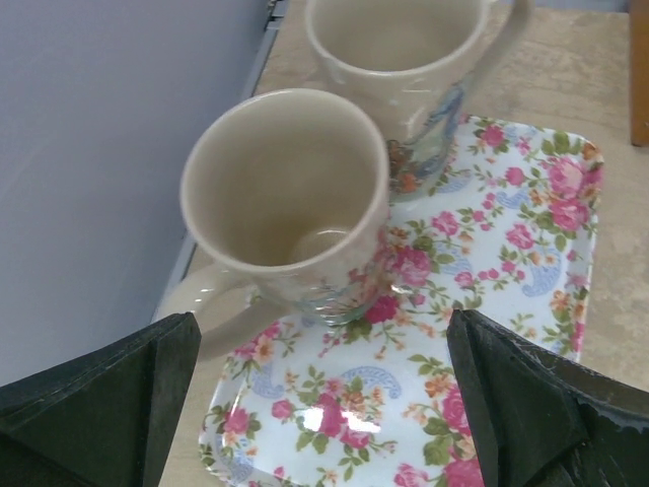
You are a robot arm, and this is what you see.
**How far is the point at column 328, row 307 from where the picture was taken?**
0.241 metres

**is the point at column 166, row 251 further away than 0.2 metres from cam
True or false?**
true

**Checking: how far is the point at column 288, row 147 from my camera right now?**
0.226 metres

